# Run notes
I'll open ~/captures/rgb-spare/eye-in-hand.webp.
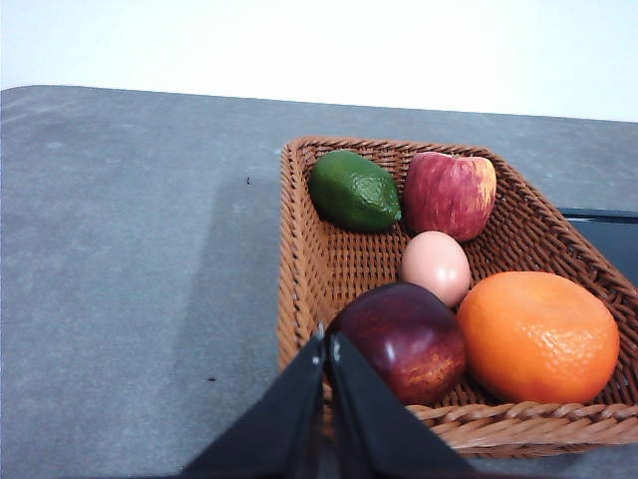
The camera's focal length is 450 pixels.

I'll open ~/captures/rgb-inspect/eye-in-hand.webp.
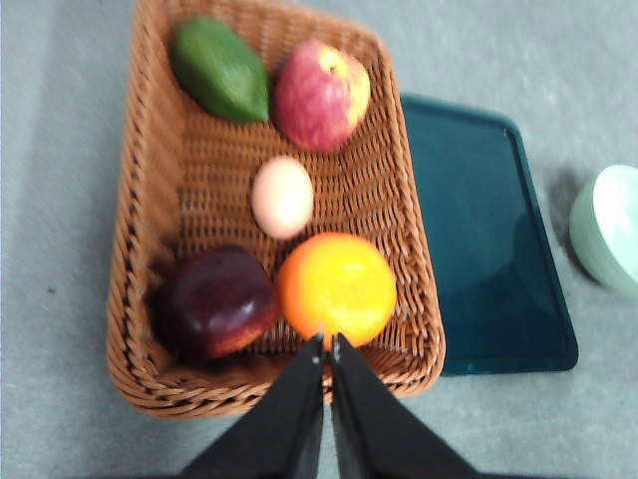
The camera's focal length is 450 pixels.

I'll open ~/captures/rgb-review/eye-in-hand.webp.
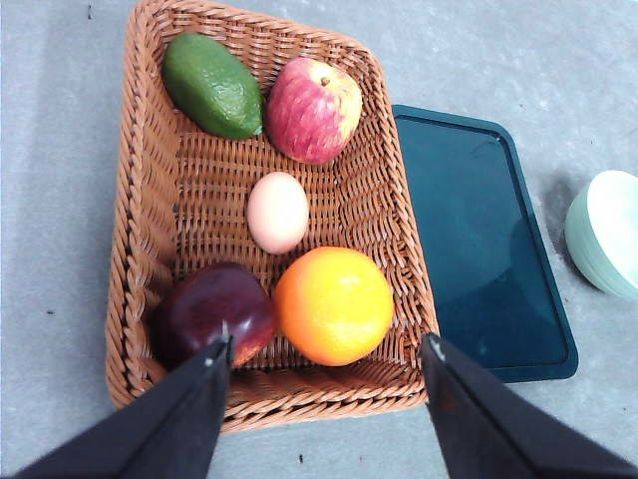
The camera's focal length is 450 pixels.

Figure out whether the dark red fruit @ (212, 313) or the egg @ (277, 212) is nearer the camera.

The dark red fruit.

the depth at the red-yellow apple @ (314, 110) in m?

0.320 m.

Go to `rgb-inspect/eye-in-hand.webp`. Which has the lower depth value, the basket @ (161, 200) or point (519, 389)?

The basket @ (161, 200).

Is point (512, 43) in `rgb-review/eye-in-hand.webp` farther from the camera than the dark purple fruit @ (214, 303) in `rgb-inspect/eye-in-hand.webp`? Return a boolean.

True

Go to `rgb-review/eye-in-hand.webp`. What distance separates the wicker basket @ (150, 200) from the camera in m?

0.278 m.

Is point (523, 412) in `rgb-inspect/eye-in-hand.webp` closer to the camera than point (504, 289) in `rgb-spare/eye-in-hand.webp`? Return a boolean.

False

